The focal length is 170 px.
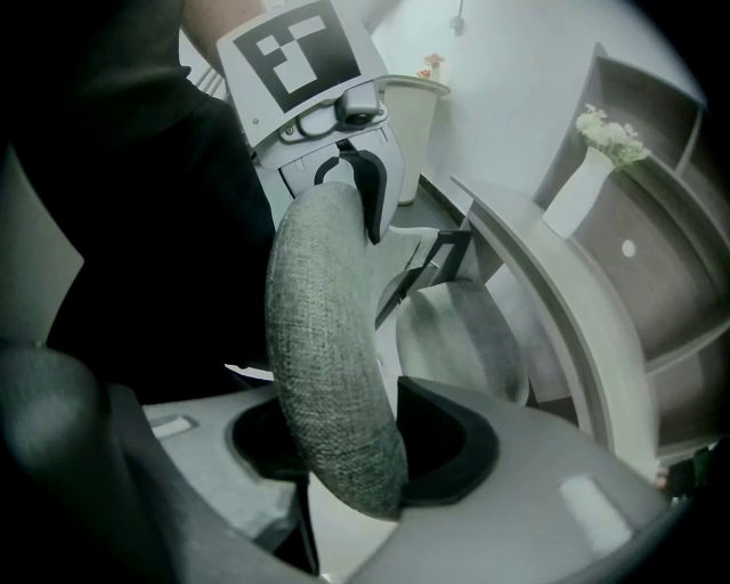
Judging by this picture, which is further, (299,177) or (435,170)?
(435,170)

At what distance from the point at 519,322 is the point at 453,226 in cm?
68.4

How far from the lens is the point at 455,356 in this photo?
1.354ft

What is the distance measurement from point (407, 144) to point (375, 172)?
1.015 meters

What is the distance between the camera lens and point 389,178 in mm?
142

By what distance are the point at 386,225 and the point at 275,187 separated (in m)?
1.566

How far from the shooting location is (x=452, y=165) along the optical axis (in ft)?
3.042

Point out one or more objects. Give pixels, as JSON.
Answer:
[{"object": "seat", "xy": [463, 331]}, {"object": "black armrest strut", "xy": [453, 259]}]

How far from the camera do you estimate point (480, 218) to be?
370mm

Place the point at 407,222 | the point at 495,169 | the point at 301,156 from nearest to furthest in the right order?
the point at 301,156 → the point at 495,169 → the point at 407,222

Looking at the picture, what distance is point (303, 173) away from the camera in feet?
0.391

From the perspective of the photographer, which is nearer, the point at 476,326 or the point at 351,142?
the point at 351,142

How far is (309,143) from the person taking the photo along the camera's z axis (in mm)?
105

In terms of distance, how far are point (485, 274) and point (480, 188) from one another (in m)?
0.459

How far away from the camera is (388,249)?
0.718 feet

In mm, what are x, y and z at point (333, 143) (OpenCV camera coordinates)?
(-26, -117, 110)

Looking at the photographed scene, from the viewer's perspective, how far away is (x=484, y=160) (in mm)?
676

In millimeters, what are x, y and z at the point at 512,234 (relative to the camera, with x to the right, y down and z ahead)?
(279, -108, 260)
